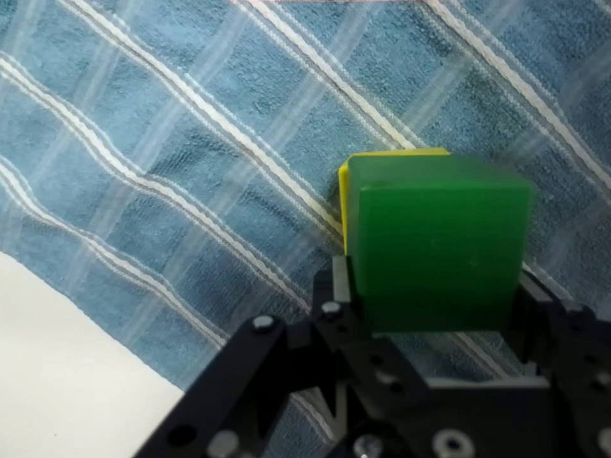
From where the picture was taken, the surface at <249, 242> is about twenty-six centimetres away.
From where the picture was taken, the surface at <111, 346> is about thirty-one centimetres away.
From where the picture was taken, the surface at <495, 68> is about twenty centimetres away.
